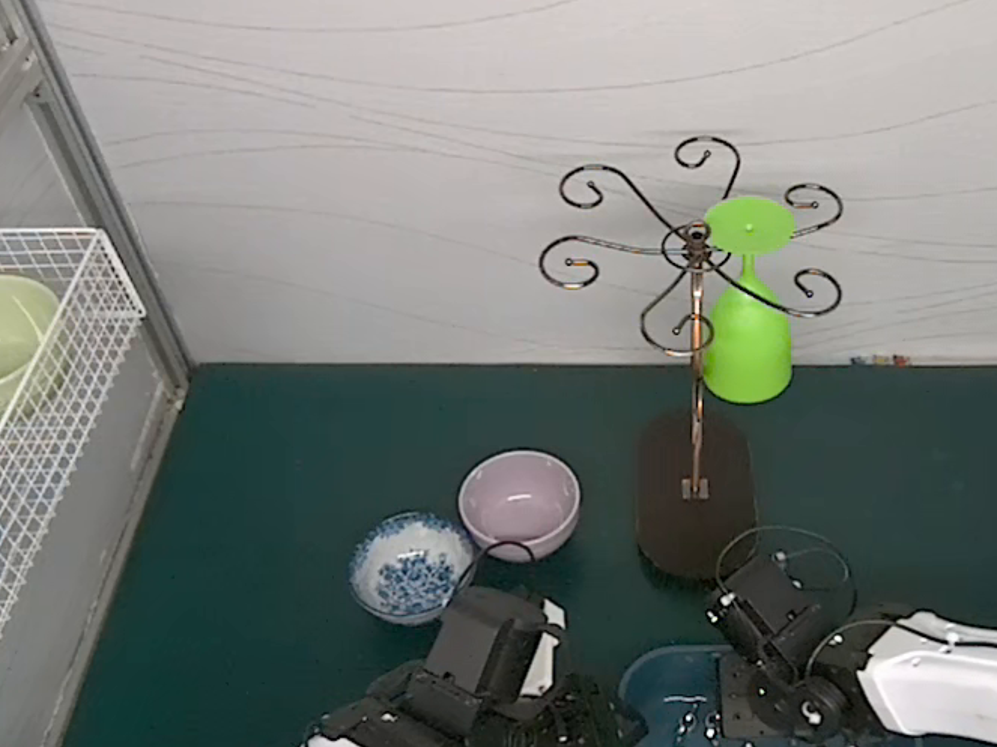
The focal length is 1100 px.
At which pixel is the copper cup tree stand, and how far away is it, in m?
(700, 466), 1.078 m
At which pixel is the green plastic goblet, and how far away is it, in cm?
(748, 334), 94.7 cm
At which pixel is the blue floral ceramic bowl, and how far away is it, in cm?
(414, 567), 105.1 cm
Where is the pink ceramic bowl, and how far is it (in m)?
(516, 504), 1.070 m
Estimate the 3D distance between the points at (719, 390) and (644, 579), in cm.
21.2
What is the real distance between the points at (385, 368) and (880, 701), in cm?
76.7
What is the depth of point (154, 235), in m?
1.124
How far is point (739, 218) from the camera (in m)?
0.895
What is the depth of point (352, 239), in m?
1.140
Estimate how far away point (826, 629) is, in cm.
76.3
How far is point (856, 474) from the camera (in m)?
1.155
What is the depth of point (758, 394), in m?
0.993
